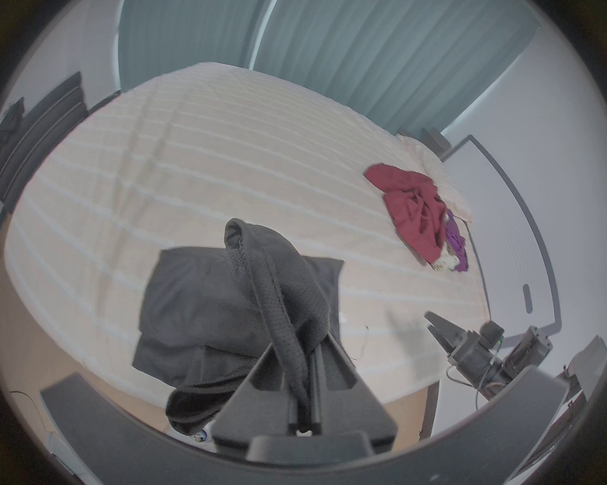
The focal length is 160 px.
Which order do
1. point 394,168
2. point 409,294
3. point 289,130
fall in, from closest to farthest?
1. point 409,294
2. point 289,130
3. point 394,168

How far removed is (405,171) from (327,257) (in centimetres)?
57.4

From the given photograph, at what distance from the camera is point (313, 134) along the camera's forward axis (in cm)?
52.0

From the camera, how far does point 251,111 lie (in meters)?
0.458

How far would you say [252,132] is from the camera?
15.91 inches

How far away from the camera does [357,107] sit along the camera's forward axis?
3.641 ft

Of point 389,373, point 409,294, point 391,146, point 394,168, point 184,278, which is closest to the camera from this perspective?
point 184,278

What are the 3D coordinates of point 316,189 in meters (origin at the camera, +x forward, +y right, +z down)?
(0.391, 0.035, -0.130)

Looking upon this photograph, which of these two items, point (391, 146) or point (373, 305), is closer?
point (373, 305)

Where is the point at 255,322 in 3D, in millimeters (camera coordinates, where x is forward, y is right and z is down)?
(204, -63, 108)

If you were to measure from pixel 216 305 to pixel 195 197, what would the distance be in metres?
0.198

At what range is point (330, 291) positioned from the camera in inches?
10.98

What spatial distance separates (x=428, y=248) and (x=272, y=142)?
1.748ft

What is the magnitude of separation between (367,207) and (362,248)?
140 mm

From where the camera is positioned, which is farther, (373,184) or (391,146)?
(391,146)

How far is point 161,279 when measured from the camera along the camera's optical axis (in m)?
0.184

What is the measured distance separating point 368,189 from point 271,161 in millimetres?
307

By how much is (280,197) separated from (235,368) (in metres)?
0.310

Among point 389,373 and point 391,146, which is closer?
point 389,373

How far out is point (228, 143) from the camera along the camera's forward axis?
0.351 meters

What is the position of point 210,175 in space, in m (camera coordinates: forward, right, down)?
(0.296, -0.190, -0.138)

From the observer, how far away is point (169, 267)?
0.196 m

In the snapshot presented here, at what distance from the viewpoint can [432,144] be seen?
113.1 centimetres
